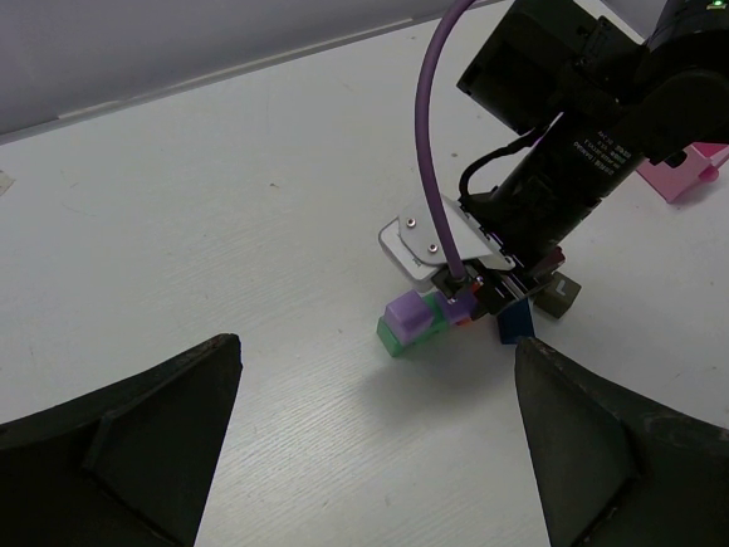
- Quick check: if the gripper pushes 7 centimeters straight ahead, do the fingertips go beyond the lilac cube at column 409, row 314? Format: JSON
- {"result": false}
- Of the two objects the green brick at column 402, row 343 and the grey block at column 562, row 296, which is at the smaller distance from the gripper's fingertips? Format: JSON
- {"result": "green brick"}
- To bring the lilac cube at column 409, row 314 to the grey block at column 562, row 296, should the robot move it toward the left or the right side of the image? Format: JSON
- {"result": "right"}
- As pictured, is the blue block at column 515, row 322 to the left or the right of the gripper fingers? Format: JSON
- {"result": "right"}
